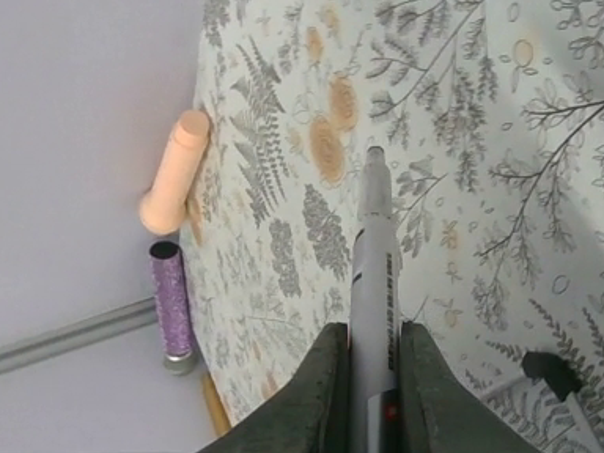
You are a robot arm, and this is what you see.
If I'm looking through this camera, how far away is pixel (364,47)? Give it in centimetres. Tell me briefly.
About 32.1 cm.
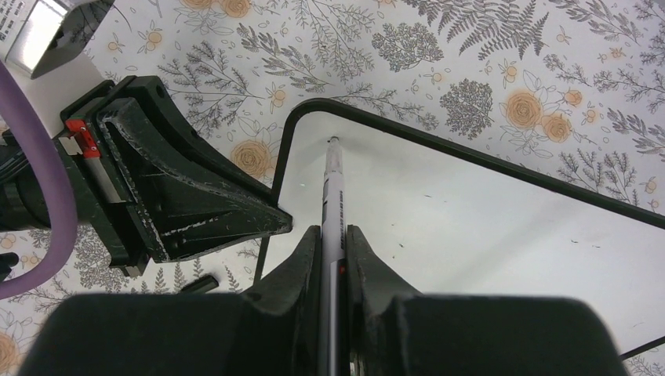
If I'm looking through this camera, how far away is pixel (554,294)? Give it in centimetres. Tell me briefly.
About 23.0 cm.
